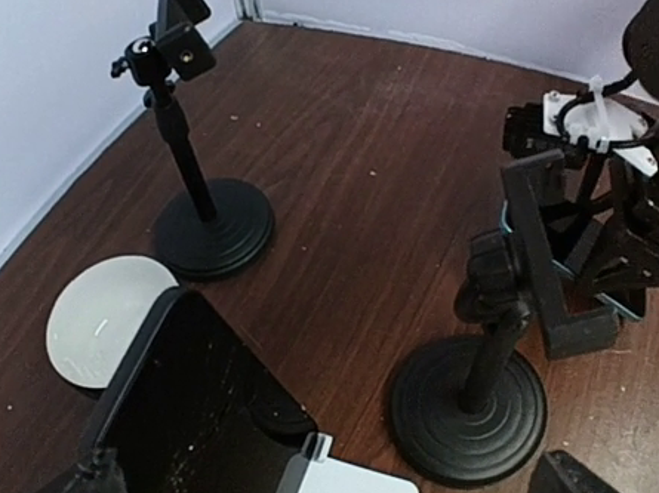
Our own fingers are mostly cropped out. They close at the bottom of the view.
which way to nudge the arm for the stand at [215, 228], left or right -> left
How much approach distance remains between the fingertips and the stand at [215, 228]? -> 0.330 meters
